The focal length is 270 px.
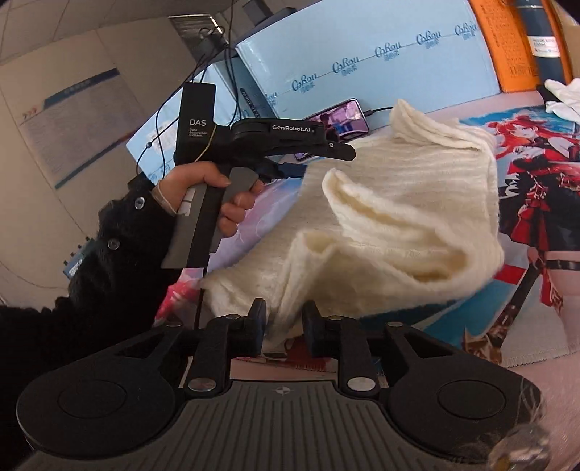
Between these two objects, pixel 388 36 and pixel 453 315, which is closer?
pixel 453 315

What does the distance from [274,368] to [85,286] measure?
0.664ft

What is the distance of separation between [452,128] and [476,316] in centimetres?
22.9

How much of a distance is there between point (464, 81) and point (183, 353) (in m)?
0.59

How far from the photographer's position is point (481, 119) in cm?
30.3

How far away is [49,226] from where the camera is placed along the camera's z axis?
5.234 ft

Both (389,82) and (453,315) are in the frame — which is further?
(389,82)

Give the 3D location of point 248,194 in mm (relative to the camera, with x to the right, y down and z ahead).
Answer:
(-33, -46, 263)

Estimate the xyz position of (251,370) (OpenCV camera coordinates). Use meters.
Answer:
(-0.023, 0.095, 0.184)

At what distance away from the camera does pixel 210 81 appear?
503 millimetres

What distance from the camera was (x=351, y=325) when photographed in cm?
8.8

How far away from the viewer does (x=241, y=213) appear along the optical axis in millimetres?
259

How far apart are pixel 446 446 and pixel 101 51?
3.31 metres

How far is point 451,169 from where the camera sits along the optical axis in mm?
224

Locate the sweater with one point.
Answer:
(399,217)

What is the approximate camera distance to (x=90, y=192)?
190.5 centimetres

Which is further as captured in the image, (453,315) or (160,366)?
(453,315)

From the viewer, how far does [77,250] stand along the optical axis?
1.80m
